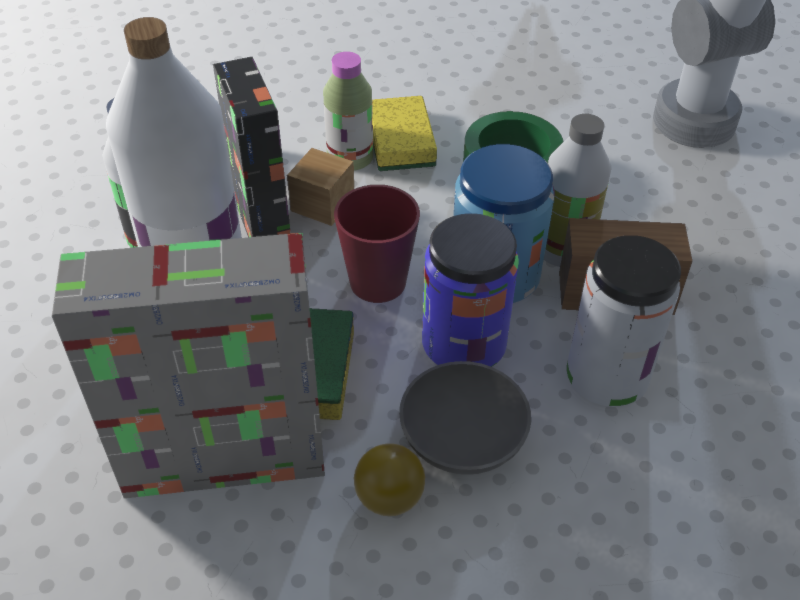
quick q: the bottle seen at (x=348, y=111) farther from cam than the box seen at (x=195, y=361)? yes
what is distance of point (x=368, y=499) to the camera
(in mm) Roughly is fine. 743 millimeters
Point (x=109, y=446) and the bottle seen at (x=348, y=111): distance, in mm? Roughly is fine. 442 millimeters
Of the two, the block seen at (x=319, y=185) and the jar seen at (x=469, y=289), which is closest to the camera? the jar
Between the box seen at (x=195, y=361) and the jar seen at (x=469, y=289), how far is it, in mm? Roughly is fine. 236 millimeters
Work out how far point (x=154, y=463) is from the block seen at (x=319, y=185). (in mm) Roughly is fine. 342 millimeters
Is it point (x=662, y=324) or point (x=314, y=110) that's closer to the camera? point (x=662, y=324)
